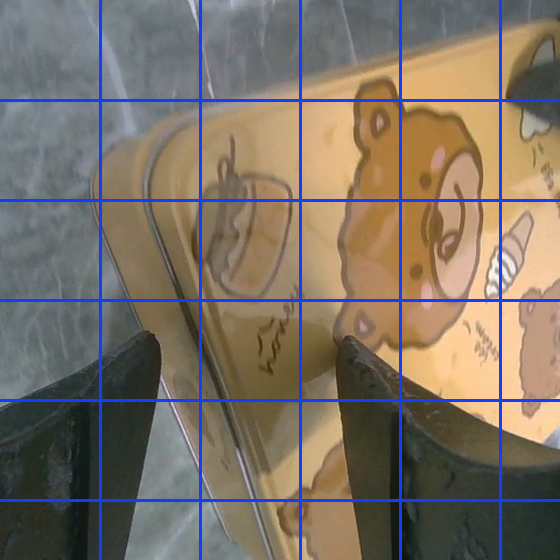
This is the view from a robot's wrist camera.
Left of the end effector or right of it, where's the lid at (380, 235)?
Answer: right
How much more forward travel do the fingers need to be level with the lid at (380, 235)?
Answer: 2.6 centimeters
